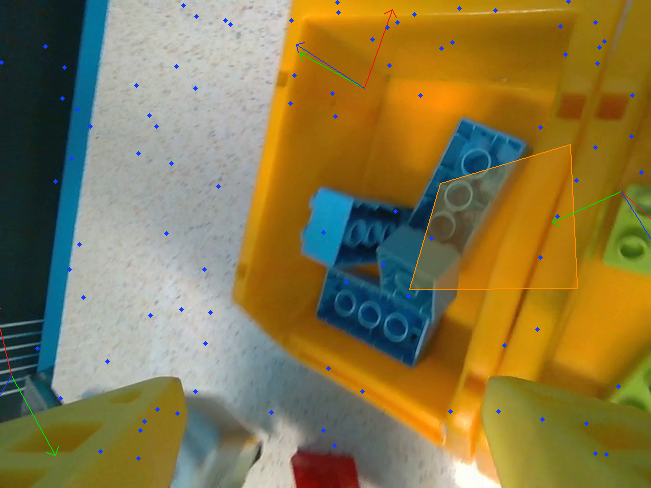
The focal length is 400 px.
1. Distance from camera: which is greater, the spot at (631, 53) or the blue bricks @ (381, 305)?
the blue bricks @ (381, 305)
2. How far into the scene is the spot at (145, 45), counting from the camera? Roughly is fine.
38 centimetres
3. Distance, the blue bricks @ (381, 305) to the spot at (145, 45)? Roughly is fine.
34 centimetres
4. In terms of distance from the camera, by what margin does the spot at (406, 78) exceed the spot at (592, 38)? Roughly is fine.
11 centimetres
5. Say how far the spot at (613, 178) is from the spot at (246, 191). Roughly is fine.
24 centimetres
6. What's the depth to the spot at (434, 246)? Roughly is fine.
18 centimetres
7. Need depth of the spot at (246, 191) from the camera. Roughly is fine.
30 centimetres
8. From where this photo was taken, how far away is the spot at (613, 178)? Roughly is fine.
11 centimetres
